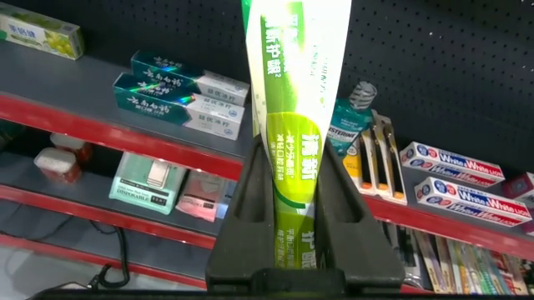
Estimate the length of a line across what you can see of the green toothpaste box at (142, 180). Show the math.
Real size ≈ 17.8 cm
Edges: (116, 173), (177, 191)
Size in pixels = √((177 − 116)² + (191 − 173)²) = 64 px
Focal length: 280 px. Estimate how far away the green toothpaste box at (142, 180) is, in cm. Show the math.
Depth = focal length × real size ÷ size in pixels = 280 × 17.8 ÷ 64 = 77.9 cm
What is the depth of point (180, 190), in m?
0.83
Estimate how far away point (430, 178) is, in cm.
50.2
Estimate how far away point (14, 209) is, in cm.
108.9
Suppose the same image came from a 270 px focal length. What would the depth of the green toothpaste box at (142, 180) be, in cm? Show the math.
Depth = focal length × real size ÷ size in pixels = 270 × 17.8 ÷ 64 = 75.1 cm
